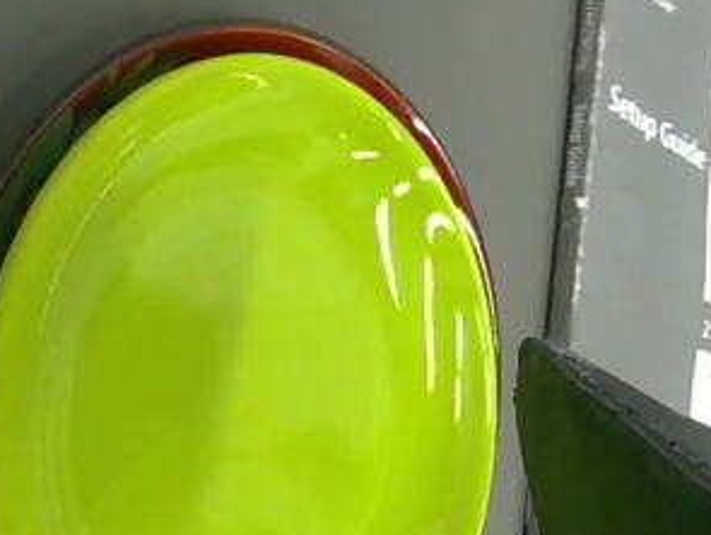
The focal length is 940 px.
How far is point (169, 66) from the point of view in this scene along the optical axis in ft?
0.613

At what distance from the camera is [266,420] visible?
21.3cm

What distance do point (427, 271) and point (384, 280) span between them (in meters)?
0.012

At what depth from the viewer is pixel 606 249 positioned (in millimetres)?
329

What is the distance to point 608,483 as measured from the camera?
0.116 metres

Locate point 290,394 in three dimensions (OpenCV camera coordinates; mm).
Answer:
(-15, 29, 218)

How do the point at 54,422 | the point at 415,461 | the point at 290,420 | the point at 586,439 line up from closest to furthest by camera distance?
the point at 586,439
the point at 54,422
the point at 290,420
the point at 415,461

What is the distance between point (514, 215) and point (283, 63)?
0.125m

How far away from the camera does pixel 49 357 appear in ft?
0.538

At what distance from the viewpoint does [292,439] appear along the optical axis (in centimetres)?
21.8

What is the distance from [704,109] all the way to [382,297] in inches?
8.10

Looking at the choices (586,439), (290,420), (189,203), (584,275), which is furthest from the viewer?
(584,275)

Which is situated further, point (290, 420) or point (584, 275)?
point (584, 275)

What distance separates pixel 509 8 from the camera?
1.002ft

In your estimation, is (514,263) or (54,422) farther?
(514,263)

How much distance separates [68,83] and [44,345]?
60mm

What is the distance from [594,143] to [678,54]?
71 mm

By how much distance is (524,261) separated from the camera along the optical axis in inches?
12.06

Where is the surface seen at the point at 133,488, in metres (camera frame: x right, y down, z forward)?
(-0.045, 0.044, 0.186)

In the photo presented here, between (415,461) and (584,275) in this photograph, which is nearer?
(415,461)

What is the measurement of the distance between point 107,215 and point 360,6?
11.2 cm

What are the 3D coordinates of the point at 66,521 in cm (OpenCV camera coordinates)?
(-5.4, 4.8, 17.1)

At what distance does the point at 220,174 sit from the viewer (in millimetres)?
202
